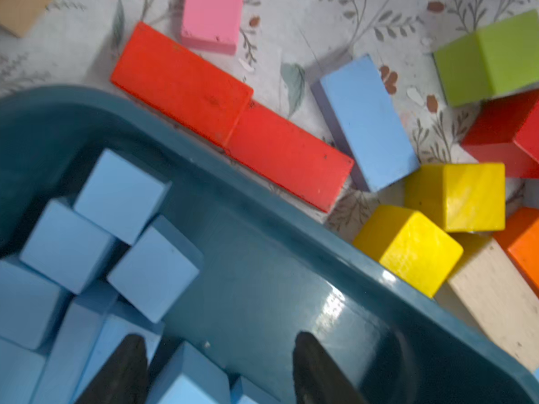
If the small blue block located at (19, 311) slid a bit leftward in the camera's view, would the room between it and the gripper become smaller or larger?
larger
Viewed in portrait after an anticlockwise quarter-turn, does the small blue block located at (19, 311) lie toward the bottom or top?
bottom
